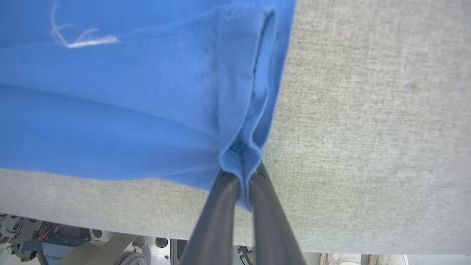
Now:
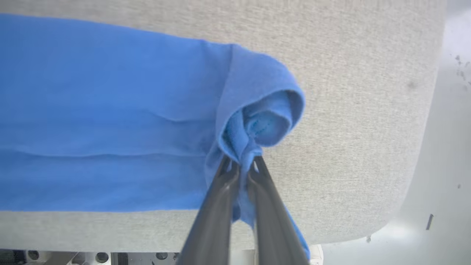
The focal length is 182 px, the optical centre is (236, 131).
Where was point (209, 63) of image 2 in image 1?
out of view
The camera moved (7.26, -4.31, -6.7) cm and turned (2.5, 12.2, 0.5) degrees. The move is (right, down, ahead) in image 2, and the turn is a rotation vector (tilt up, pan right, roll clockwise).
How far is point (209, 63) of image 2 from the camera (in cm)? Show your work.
Match in image 1: out of view, so can't triangulate
Depth ≈ 14.6 cm
